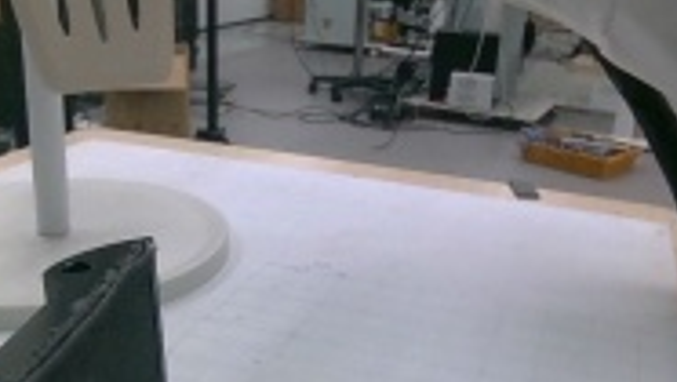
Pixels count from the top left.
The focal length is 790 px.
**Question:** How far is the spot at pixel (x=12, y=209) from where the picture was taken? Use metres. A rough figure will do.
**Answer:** 0.51 m from the camera.

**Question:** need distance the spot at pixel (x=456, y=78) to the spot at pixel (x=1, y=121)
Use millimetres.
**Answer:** Just about 1893 mm.

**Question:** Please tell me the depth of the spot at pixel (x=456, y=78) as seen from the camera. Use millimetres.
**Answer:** About 3566 mm.

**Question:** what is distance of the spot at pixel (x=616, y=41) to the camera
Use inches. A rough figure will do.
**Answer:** Maybe 15 in.

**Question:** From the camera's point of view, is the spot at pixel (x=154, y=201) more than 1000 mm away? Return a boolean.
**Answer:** False

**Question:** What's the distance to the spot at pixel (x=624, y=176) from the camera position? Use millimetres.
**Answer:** I'd say 3032 mm.

